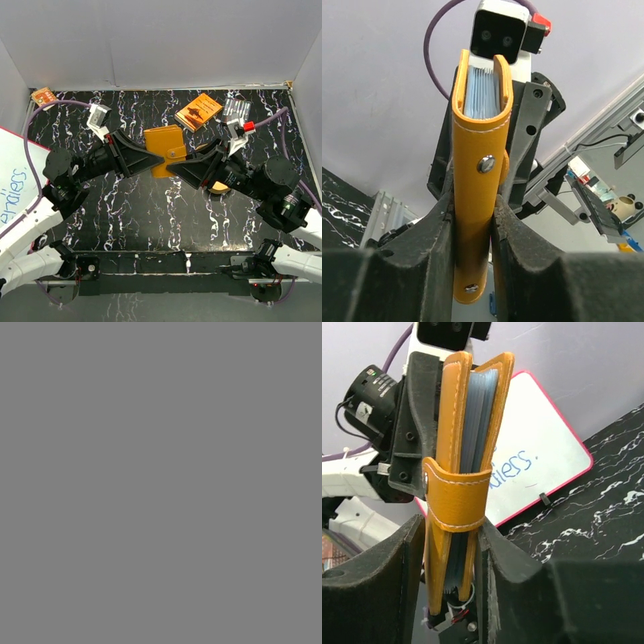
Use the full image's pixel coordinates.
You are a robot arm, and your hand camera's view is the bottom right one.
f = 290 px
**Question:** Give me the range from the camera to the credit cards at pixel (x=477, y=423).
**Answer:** The credit cards at pixel (x=477, y=423) sits about 0.105 m away.

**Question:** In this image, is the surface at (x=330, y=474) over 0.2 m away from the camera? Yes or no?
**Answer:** yes

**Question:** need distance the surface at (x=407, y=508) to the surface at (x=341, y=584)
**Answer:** Just about 0.803 m.

